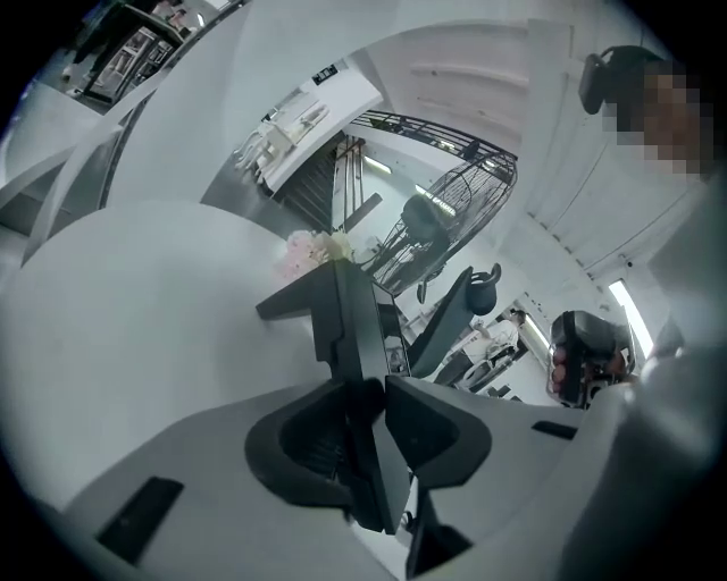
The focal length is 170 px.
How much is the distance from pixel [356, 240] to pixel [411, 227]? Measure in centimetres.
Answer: 358.4 centimetres.
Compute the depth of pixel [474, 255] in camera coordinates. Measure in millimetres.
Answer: 3071 millimetres.
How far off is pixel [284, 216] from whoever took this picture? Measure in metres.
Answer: 2.150 metres.
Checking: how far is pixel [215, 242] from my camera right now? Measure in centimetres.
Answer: 16.6 centimetres.
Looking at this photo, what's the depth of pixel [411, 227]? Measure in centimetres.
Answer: 66.6 centimetres.
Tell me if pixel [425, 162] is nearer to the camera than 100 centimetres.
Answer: Nope.
